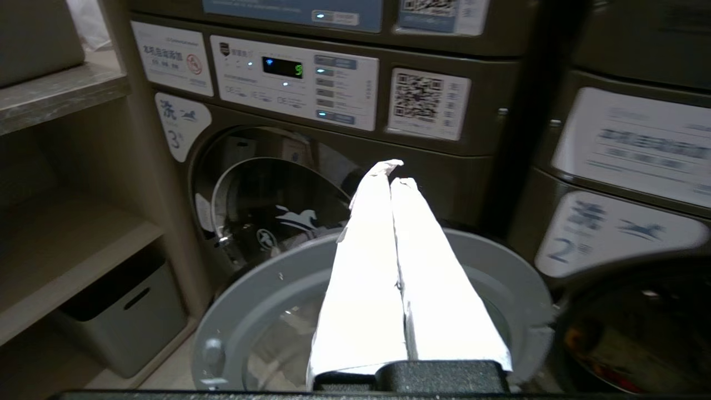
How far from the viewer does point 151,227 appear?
1.017 m

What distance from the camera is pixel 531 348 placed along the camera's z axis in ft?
1.915

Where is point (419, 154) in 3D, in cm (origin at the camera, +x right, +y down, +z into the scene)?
(9.5, -7.3, 53.0)

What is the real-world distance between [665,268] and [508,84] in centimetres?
30.6

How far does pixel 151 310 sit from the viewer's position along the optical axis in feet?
3.492

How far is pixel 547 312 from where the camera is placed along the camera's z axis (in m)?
0.542

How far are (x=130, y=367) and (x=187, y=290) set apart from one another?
0.271 m

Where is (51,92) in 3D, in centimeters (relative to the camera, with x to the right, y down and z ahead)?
(-55.7, -20.6, 66.6)

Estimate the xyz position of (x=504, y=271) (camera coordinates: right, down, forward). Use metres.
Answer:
(0.190, 0.086, 0.456)

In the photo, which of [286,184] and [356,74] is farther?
[286,184]

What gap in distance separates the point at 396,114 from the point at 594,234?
31.3cm

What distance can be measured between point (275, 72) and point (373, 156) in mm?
195

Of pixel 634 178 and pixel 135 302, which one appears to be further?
pixel 135 302

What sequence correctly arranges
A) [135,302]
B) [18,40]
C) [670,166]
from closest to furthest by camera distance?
[670,166], [18,40], [135,302]

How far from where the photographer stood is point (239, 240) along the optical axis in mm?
860

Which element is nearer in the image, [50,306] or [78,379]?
[50,306]

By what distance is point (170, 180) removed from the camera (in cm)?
87.4

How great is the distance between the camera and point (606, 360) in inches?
29.94

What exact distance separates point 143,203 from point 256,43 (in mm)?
659

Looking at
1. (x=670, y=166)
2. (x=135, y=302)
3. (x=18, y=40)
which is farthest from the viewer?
(x=135, y=302)

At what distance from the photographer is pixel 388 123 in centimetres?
51.9

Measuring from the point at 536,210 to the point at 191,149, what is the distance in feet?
2.128

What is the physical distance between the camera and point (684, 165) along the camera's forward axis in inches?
15.60
